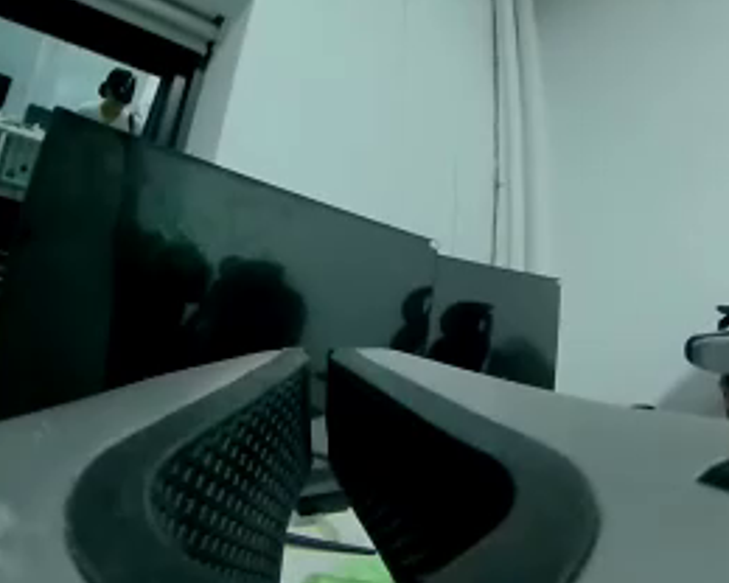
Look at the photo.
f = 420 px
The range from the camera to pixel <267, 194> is 1.5ft.
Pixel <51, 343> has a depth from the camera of 1.0ft.
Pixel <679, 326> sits 4.7ft from the camera.
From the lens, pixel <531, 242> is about 5.2ft away.
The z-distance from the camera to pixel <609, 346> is 5.3ft.
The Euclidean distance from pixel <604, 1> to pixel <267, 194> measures 6.5ft.
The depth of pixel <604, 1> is 4.9ft.
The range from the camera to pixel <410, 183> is 4.0ft.
